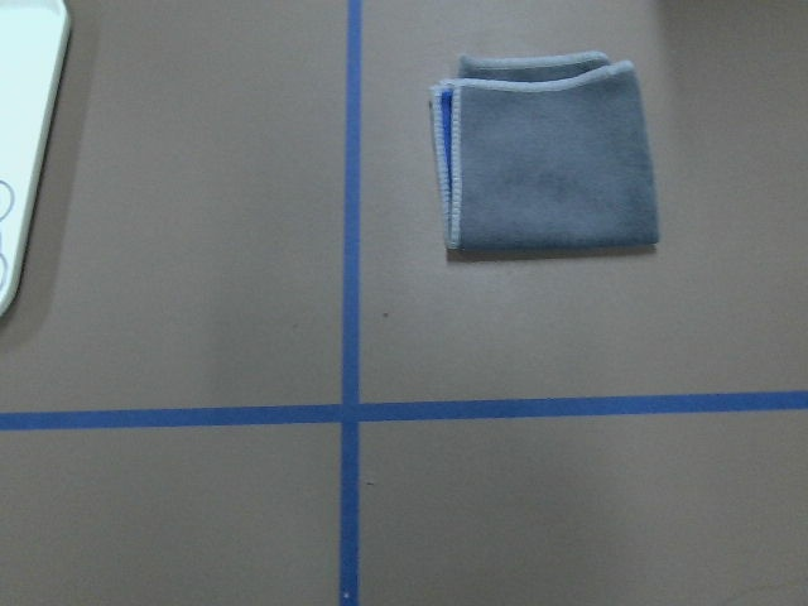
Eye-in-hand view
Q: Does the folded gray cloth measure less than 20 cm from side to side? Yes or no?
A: Yes
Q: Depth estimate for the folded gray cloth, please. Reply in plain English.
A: 36.0 cm, roughly.
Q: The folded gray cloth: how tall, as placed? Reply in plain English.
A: I'd say 1.7 cm.
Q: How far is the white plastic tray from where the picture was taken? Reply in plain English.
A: It's about 42.2 cm away.
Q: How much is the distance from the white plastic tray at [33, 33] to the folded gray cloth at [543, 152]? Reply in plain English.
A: Roughly 37.5 cm in a straight line.
